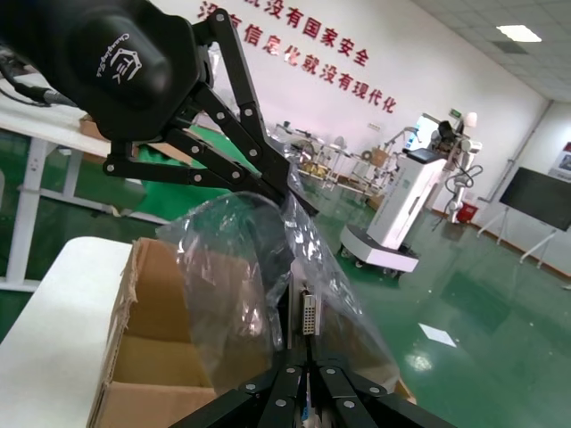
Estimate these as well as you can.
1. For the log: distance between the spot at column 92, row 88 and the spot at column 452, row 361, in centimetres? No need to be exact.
Around 267 cm.
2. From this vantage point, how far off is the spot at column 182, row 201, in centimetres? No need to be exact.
Maybe 130 cm.
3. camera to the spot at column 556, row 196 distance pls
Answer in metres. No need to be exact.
It's roughly 5.91 m from the lens.
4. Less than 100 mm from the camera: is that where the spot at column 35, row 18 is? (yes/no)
no
